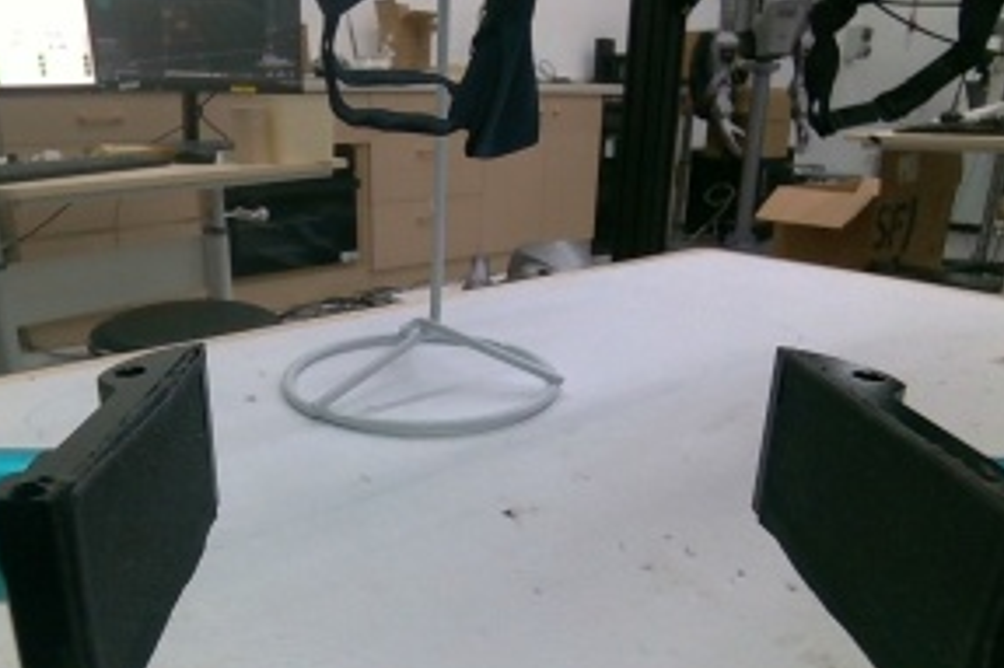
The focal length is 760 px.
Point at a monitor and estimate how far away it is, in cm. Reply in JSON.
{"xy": [194, 12], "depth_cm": 182.2}
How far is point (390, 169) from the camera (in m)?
3.113
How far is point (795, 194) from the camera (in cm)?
223.8
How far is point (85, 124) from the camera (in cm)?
236.1
